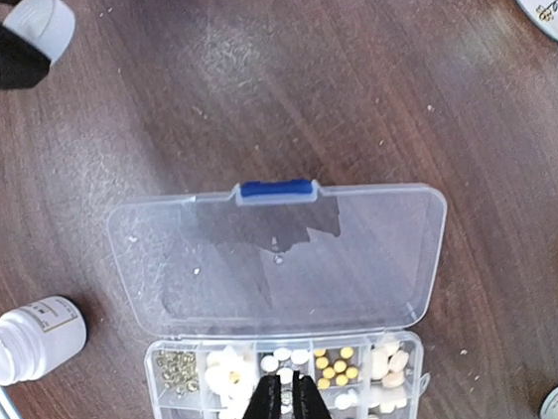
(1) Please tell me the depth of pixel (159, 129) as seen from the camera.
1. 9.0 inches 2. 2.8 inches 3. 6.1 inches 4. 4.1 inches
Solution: 3
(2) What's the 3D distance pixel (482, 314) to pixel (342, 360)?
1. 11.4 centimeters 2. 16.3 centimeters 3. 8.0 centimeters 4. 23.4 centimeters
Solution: 3
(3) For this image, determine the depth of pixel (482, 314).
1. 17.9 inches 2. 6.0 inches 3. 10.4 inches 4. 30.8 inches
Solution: 2
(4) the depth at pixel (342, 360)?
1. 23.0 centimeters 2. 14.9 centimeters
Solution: 2
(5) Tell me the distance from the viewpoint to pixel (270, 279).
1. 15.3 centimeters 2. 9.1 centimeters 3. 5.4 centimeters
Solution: 1
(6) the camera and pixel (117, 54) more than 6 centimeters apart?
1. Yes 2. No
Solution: 1
